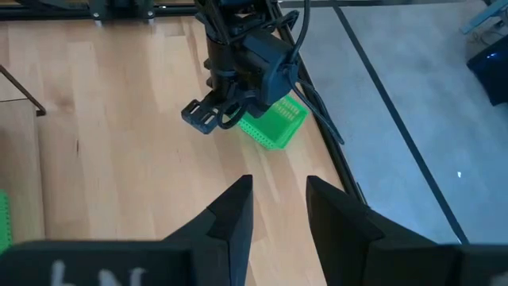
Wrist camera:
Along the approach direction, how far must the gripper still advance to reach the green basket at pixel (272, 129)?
Around 420mm to go.
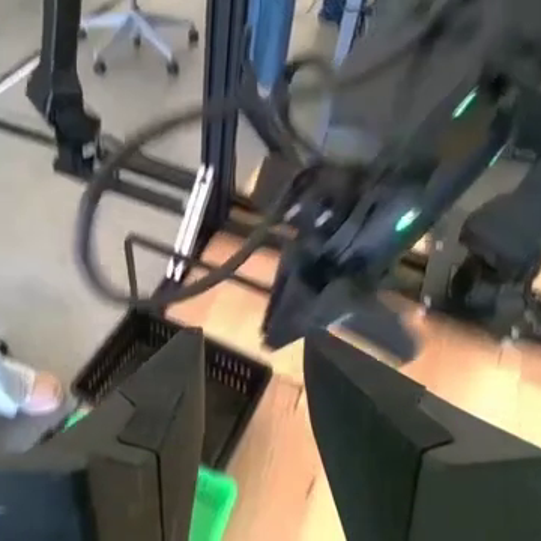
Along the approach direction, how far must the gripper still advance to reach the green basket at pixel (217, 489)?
Around 208mm to go.
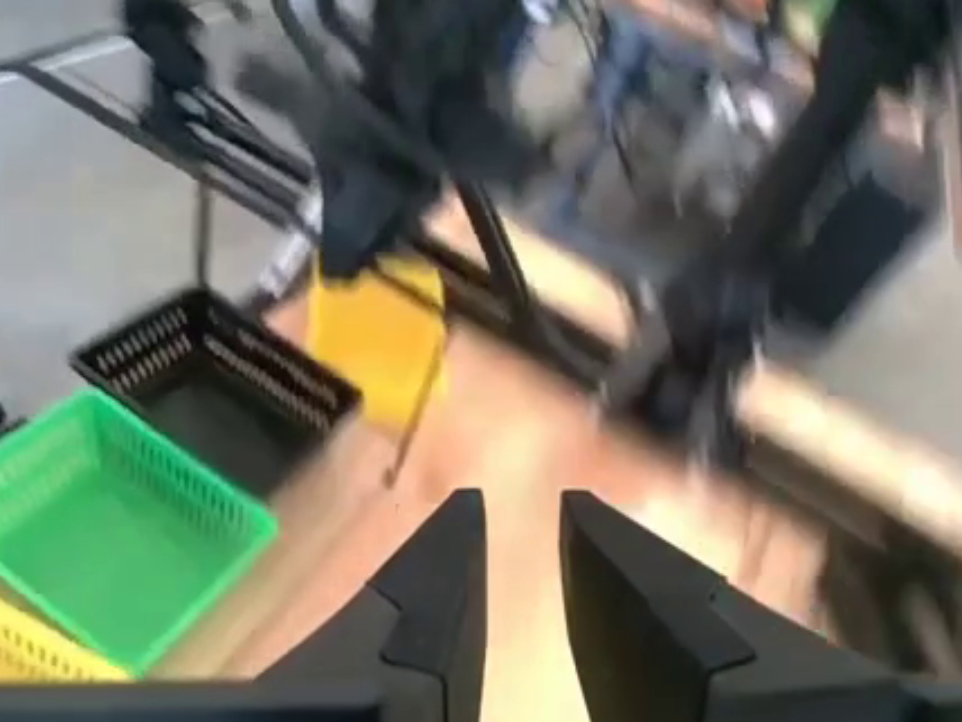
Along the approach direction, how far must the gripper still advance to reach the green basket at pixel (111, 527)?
Around 290mm to go.
